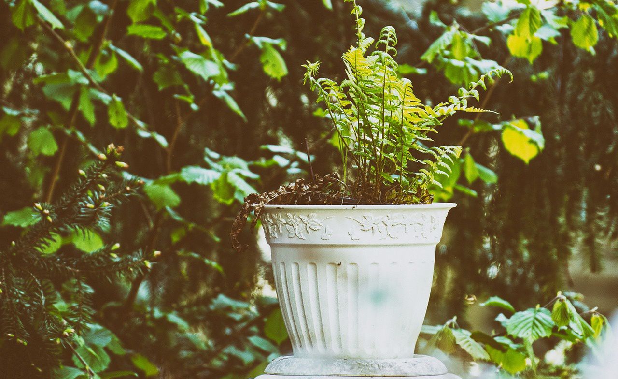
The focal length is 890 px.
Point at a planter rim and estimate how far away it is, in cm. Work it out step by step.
Pixel: (370, 206)
Edges: (264, 208), (456, 204)
Size in the image = sqrt((456 - 264)^2 + (208 - 204)^2) = 192 px
True size ≈ 33.9 cm
Distance from the camera = focal length * true size / size in the image = 890 * 33.9 / 192 = 157.1 cm
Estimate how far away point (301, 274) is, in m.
1.589
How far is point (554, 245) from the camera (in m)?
2.552
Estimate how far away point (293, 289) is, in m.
1.603
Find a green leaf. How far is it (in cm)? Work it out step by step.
Pixel: (530, 324)
Edges: (505, 327), (553, 321)
Size in the image = sqrt((553 - 505)^2 + (327 - 321)^2) = 48 px
True size ≈ 10.1 cm
Distance from the camera = focal length * true size / size in the image = 890 * 10.1 / 48 = 187.3 cm
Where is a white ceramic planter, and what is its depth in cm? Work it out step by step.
Pixel: (354, 275)
Edges: (276, 288), (432, 262)
Size in the image = sqrt((432 - 276)^2 + (288 - 262)^2) = 158 px
True size ≈ 27.9 cm
Distance from the camera = focal length * true size / size in the image = 890 * 27.9 / 158 = 157.2 cm
